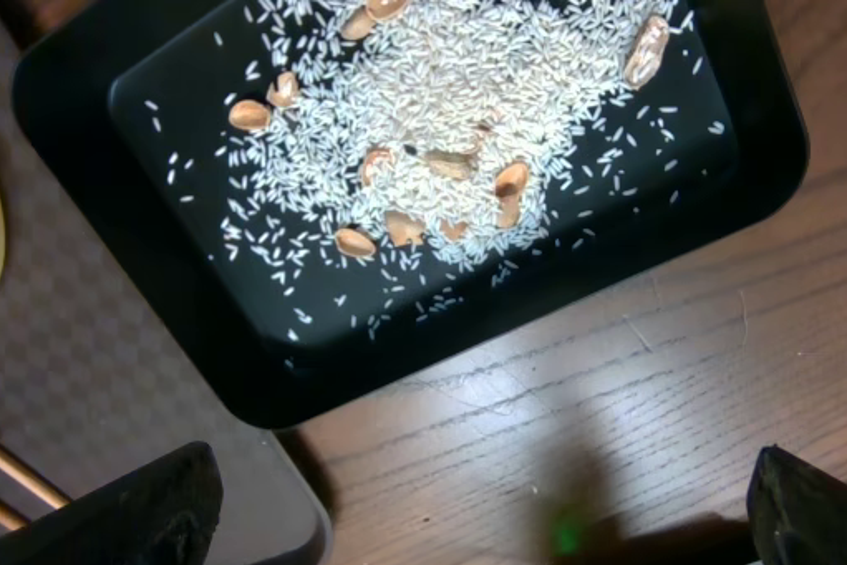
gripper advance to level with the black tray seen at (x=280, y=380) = 166 mm
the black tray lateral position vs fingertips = Left by 105 mm
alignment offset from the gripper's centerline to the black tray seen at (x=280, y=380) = Left by 105 mm, then down by 87 mm
